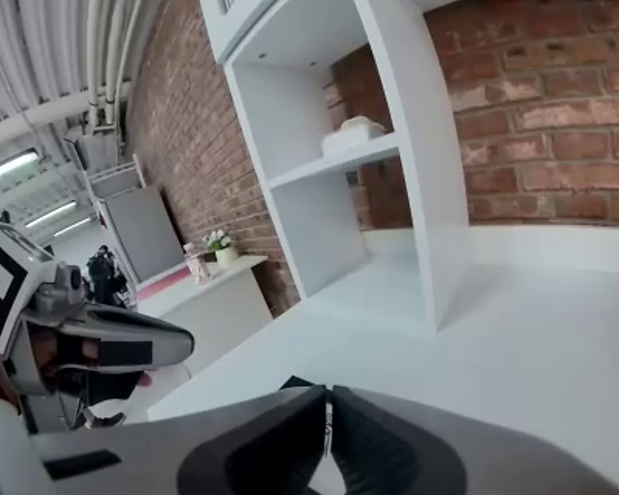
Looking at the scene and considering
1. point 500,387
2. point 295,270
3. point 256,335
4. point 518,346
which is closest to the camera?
point 500,387

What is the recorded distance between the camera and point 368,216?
677 millimetres

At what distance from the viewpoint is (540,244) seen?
0.311m

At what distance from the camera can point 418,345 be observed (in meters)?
0.278

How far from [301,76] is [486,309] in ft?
1.914

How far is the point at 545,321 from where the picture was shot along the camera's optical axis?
0.216m

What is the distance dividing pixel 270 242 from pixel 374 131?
31.58 inches

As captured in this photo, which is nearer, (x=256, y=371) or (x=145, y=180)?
(x=256, y=371)

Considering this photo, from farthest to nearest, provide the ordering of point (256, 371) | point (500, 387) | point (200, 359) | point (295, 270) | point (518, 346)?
point (200, 359)
point (295, 270)
point (256, 371)
point (518, 346)
point (500, 387)

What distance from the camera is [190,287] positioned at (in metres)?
1.021

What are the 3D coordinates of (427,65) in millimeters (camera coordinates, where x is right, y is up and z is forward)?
(167, 274, 279)

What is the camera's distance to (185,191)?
1702 mm

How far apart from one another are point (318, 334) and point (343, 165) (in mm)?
275

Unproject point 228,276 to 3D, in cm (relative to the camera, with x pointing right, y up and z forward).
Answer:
(-35.9, -12.7, 101.4)

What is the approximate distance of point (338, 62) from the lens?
0.545 metres

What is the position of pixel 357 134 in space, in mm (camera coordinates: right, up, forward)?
(82, 202, 393)

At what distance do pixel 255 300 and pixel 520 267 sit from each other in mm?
1027

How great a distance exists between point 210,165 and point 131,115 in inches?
86.81

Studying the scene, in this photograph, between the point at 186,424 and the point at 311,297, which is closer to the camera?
the point at 186,424

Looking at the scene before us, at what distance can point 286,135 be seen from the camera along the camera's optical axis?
45.2 centimetres

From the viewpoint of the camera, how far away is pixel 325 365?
301 mm

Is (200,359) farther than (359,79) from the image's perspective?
Yes

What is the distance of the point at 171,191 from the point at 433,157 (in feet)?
7.383
